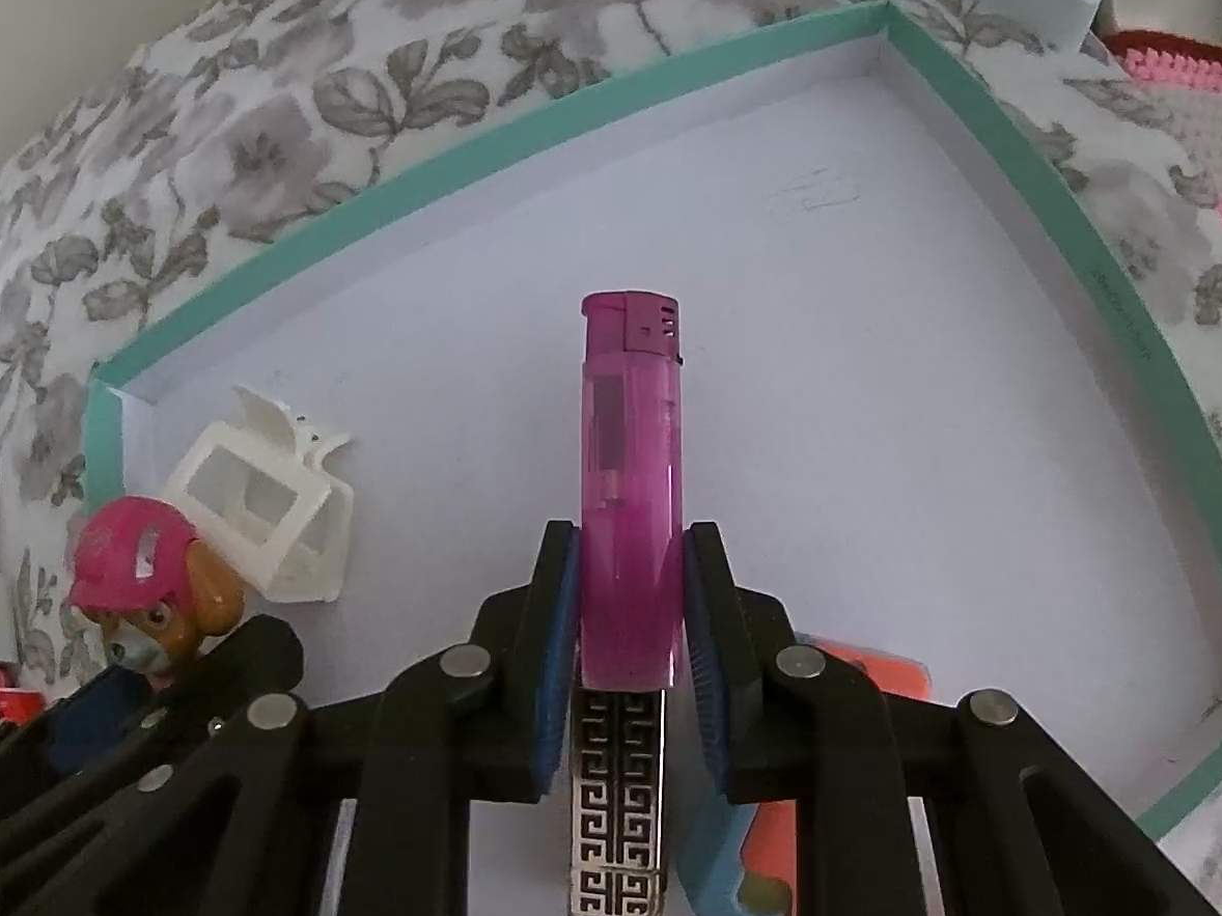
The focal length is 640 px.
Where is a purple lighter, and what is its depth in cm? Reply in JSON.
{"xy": [632, 347], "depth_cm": 12.5}
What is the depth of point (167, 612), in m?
0.105
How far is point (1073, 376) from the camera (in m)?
0.140
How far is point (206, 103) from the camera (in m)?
0.252
